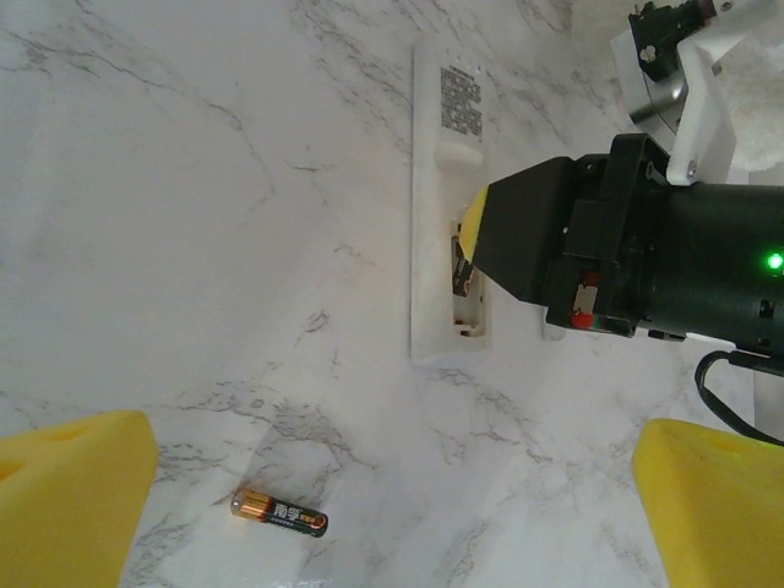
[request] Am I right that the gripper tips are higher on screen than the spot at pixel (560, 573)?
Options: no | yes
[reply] yes
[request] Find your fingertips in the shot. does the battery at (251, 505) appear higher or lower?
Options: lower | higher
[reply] lower
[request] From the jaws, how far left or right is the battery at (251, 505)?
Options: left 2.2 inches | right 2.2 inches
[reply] left 2.2 inches
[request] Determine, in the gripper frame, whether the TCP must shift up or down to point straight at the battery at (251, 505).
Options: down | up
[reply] down
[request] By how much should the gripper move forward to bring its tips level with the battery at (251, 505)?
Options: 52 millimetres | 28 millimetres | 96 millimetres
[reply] 52 millimetres
